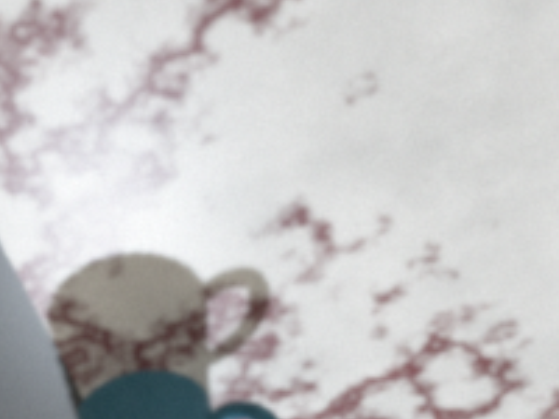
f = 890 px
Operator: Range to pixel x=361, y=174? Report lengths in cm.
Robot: 39.6 cm
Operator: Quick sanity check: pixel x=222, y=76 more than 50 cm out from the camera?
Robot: Nope
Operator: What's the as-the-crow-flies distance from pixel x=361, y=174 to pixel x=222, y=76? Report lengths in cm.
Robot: 8.1 cm
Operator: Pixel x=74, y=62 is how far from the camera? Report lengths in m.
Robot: 0.326 m
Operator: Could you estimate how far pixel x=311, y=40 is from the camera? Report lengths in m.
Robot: 0.349 m
